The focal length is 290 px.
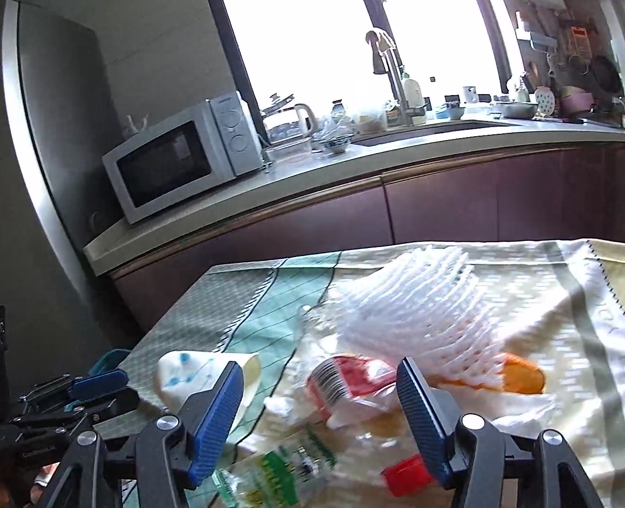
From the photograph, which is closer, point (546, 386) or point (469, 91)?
point (546, 386)

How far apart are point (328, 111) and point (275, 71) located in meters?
0.303

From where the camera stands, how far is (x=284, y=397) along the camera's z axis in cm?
22.0

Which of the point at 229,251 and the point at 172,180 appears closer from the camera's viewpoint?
the point at 229,251

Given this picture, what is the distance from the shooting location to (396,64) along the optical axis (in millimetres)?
968

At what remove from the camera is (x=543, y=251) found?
0.277 m

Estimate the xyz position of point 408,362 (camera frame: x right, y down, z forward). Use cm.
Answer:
(3.8, 4.1, 10.5)

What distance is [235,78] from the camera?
101.3 centimetres

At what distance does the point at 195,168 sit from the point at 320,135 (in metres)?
0.496

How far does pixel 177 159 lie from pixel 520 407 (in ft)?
2.841

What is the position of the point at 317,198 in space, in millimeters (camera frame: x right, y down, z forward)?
(12, -122, 640)

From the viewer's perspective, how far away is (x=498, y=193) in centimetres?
68.6

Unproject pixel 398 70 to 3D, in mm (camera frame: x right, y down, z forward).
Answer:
(336, -758, 985)

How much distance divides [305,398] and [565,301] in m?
0.253

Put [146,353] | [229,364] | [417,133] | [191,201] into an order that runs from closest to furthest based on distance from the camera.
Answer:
1. [229,364]
2. [146,353]
3. [191,201]
4. [417,133]

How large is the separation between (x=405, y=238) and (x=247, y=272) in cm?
42.6

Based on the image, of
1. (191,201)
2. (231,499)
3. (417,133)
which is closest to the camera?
(231,499)

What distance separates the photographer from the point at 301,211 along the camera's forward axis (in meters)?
0.645

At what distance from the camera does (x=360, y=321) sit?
0.564 ft

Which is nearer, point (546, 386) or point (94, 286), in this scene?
point (546, 386)

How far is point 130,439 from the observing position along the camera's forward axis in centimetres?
6.3

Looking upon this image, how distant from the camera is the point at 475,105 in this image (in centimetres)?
106.6

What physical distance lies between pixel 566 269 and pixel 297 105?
3.181ft
